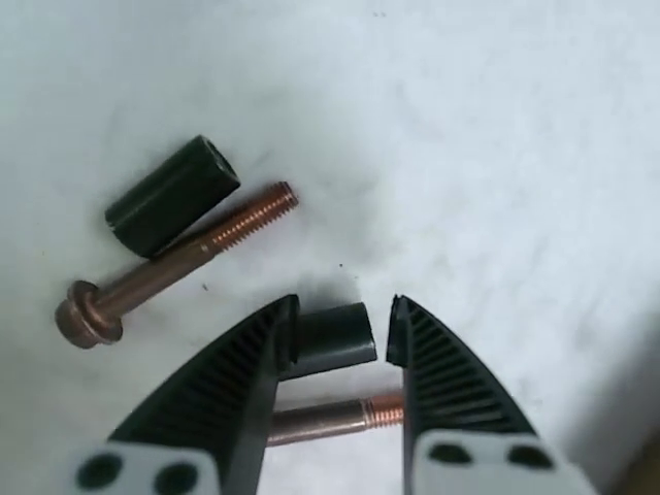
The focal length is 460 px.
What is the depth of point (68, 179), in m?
0.137
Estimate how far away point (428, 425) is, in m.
0.087
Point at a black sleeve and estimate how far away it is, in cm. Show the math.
Pixel: (335, 338)
Endpoints: (316, 310), (329, 371)
Apparent span = √((329 − 316)² + (371 − 310)²) = 62 px
Real span ≈ 1.7 cm
Depth = focal length × real span ÷ apparent span = 460 × 1.7 ÷ 62 = 12.6 cm
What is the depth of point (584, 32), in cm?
13.6
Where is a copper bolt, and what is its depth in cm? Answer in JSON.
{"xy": [330, 418], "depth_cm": 13.9}
